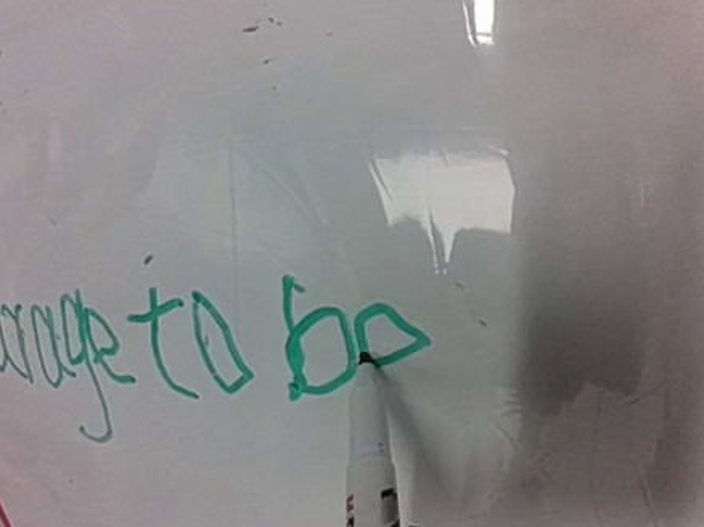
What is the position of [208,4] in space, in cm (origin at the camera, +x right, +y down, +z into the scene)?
(-3.6, -6.4, 12.4)

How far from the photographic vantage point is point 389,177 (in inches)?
4.79

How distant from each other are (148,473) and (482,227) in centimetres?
14.3

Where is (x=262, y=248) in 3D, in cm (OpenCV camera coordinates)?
(-2.2, -0.4, 13.7)

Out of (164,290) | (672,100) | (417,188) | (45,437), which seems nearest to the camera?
(672,100)

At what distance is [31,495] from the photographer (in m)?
0.217

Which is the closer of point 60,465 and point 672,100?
point 672,100

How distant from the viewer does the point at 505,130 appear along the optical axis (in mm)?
111

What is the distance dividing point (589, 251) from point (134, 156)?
11.8cm

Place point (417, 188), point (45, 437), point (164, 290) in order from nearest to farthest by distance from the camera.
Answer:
point (417, 188) < point (164, 290) < point (45, 437)

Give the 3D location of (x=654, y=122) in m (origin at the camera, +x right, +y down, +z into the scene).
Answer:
(0.061, -0.029, 0.099)

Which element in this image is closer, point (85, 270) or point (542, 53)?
point (542, 53)

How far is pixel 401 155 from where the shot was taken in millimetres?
119

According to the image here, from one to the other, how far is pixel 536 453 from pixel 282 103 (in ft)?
0.344

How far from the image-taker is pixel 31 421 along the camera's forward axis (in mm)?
197

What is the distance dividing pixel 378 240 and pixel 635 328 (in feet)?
0.203

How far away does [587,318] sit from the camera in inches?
4.51

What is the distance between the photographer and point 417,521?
14.5cm

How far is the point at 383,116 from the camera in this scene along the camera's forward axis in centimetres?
11.8

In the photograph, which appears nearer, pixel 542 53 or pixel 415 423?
pixel 542 53

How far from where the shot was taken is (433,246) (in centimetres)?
12.3

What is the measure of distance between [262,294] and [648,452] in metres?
0.105

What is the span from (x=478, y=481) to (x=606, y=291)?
0.197ft
